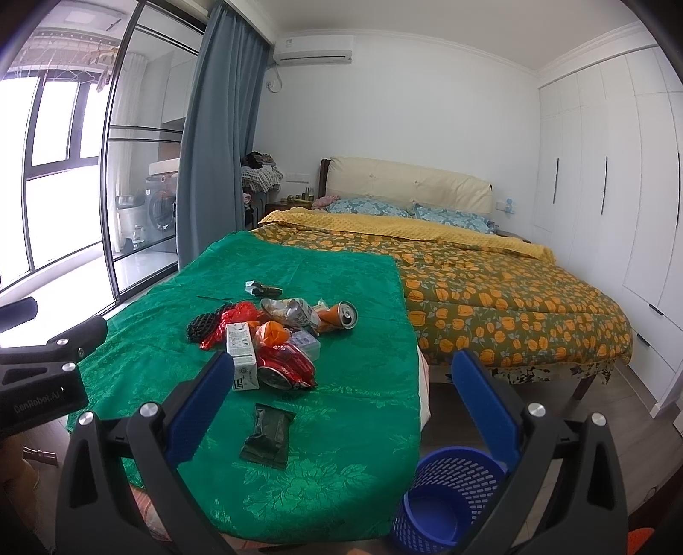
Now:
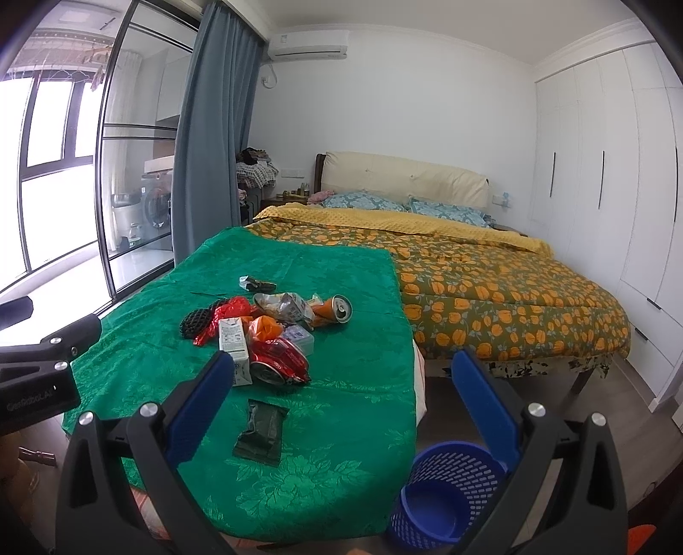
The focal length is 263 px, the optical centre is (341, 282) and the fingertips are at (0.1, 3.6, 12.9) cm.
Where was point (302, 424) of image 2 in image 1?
[308, 429]
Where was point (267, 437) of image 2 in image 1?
[274, 441]
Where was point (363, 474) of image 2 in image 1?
[369, 478]
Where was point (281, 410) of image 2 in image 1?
[288, 415]
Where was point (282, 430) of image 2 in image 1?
[289, 434]
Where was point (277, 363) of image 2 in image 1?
[284, 368]
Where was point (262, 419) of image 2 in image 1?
[269, 424]
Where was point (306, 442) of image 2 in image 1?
[313, 446]
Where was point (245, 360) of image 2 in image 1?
[252, 365]
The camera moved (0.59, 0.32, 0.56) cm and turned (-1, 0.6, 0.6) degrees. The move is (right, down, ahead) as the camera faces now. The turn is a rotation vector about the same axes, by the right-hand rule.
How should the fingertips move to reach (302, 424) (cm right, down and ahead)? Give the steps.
Match in image 1: (308, 429)
Lens distortion: too large to triangulate
Estimated depth ≈ 28.5 cm
Right of the camera ≈ -4.8 cm
Down from the camera ≈ 17.5 cm
Offset = (right, down, depth) - fingertips = (-4.8, 17.5, 28.5) - (0.1, 3.6, 12.9) = (-4.9, 13.9, 15.6) cm
Between the fingers? no
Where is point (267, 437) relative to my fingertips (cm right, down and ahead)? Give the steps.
Match in image 1: (274, 441)
Lens distortion: too large to triangulate
Estimated depth ≈ 24.7 cm
Right of the camera ≈ -8.2 cm
Down from the camera ≈ 17.2 cm
Offset = (right, down, depth) - fingertips = (-8.2, 17.2, 24.7) - (0.1, 3.6, 12.9) = (-8.3, 13.6, 11.8) cm
Between the fingers? no
